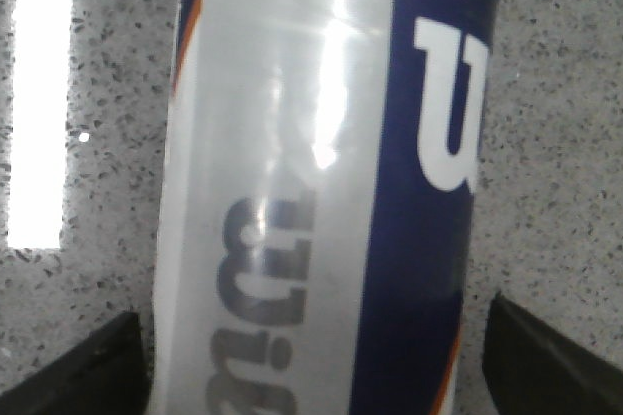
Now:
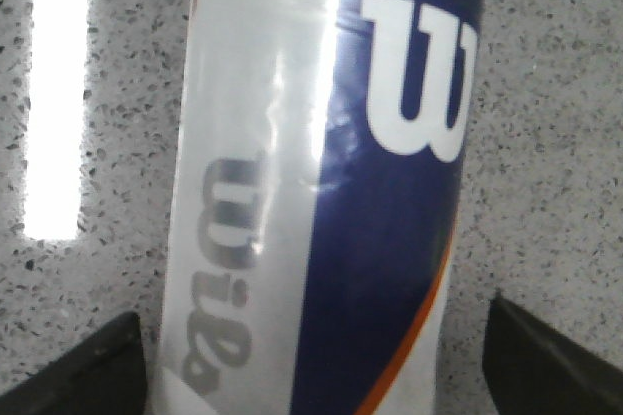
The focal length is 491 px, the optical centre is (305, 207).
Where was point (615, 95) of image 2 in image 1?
[603, 103]
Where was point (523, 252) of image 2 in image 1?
[508, 271]
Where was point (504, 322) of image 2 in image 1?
on the gripper
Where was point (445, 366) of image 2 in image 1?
hidden
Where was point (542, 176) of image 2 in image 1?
[528, 190]
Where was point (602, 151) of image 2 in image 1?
[590, 163]
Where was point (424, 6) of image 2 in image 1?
moved
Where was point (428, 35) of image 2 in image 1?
moved
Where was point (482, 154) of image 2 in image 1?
hidden
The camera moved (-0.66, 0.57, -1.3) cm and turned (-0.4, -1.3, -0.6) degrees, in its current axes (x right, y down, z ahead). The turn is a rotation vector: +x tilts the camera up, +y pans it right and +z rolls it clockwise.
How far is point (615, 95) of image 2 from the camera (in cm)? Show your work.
Match in image 1: (603, 103)
Lens distortion: small
Corrected for the turn = (603, 103) rotated by (0.4, 1.3, 0.6) degrees = (620, 101)
Parallax in y = 101 - 95 = 6 px, too small to triangulate
Depth by eye ~ 19.9 cm
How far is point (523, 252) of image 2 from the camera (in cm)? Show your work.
Match in image 1: (508, 271)
Lens distortion: small
Corrected for the turn = (508, 271) rotated by (0.4, 1.3, 0.6) degrees = (520, 270)
Parallax in y = 270 - 252 = 18 px
Pixels from centre = 270 - 207 = 63 px
Depth = (focal length * move down - pixels from centre * move ahead) / parallax = (491 * 0.57 - 63 * (-1.3)) / 18 = (279.87 - (-81.9)) / 18 = 361.77 / 18 = 20.1 cm
